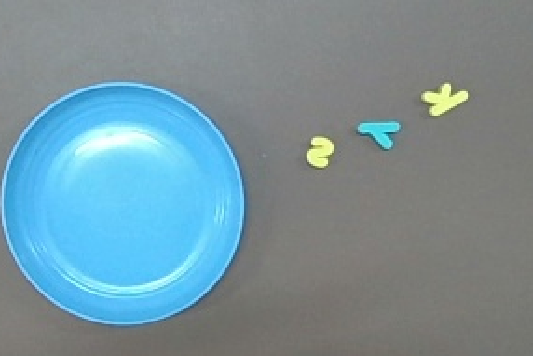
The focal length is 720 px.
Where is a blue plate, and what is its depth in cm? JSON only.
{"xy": [120, 181], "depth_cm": 60.1}
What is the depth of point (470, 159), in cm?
60.9
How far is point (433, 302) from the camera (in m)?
0.626
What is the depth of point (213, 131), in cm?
58.0
